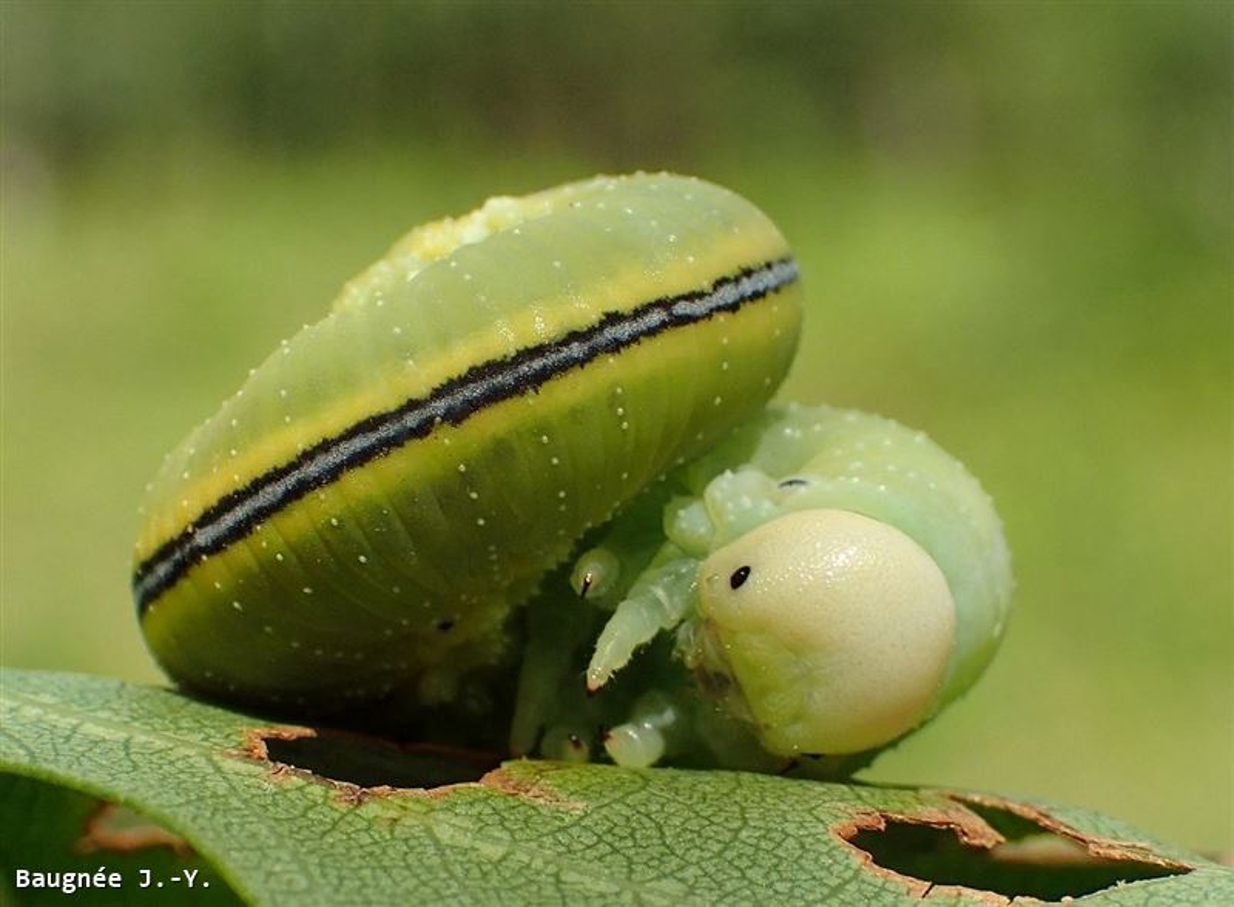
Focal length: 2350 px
From the lens, the sawfly larva is about 4 cm away.
